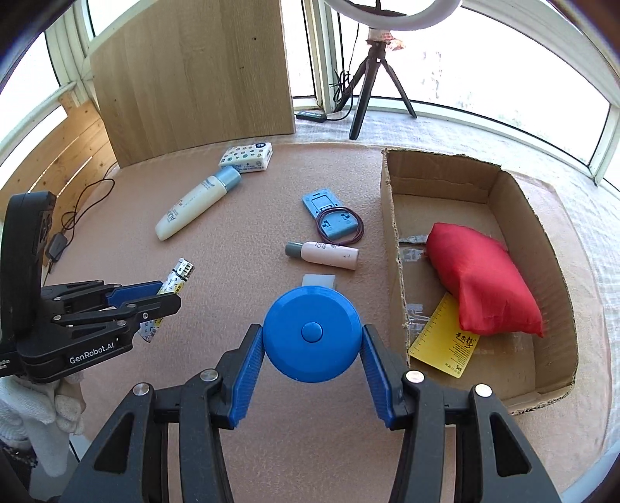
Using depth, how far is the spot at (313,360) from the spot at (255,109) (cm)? 43.8 cm
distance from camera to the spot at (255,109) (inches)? 14.3 in
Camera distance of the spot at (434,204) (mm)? 255 mm
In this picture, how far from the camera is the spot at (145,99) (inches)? 13.3 in
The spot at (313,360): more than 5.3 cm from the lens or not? yep
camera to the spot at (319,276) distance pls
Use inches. 8.4 in
